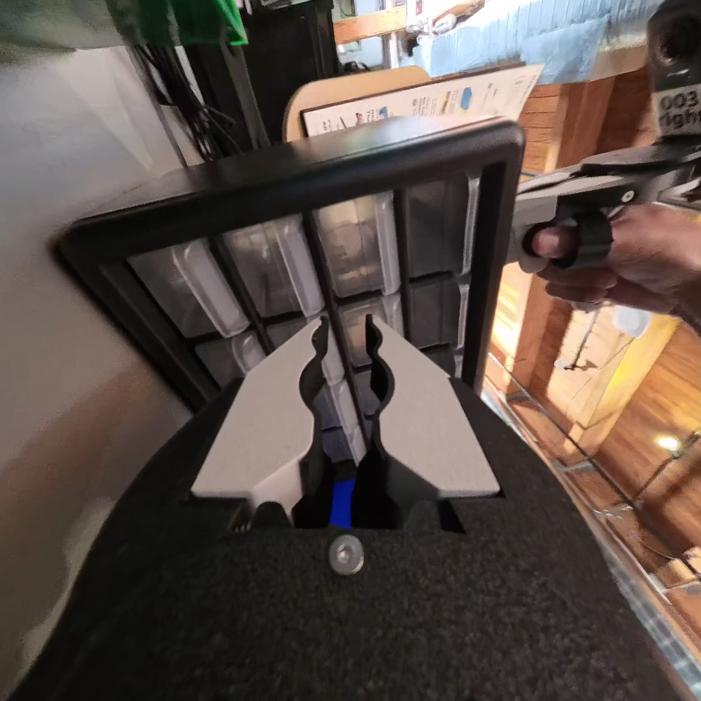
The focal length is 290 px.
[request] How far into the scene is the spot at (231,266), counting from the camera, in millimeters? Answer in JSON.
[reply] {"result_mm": 150}
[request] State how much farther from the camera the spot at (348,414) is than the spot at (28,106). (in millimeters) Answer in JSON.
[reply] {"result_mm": 98}
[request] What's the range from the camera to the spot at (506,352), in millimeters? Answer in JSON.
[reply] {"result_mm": 4828}
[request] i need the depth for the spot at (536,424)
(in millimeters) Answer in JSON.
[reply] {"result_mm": 4389}
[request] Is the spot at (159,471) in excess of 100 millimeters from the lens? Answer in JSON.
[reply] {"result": false}
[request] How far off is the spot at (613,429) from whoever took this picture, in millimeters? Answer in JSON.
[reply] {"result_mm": 3310}
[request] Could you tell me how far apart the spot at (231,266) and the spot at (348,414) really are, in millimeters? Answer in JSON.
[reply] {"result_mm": 138}
